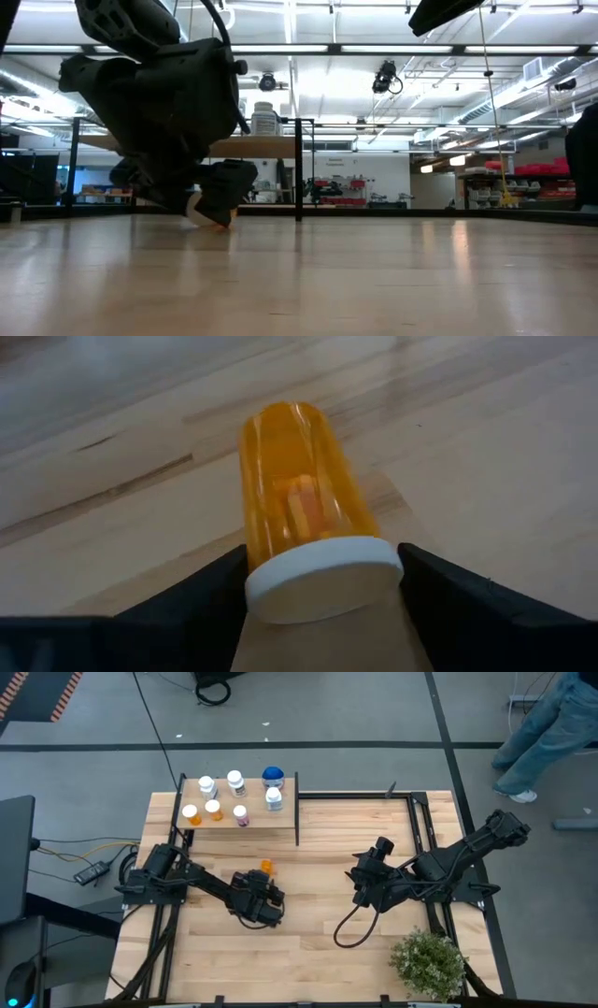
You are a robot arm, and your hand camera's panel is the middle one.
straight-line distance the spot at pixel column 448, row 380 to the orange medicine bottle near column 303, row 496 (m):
0.106
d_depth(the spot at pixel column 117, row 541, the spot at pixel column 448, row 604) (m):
0.055
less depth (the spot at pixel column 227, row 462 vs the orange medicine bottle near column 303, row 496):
orange medicine bottle near column 303, row 496
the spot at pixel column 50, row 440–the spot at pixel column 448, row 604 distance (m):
0.211
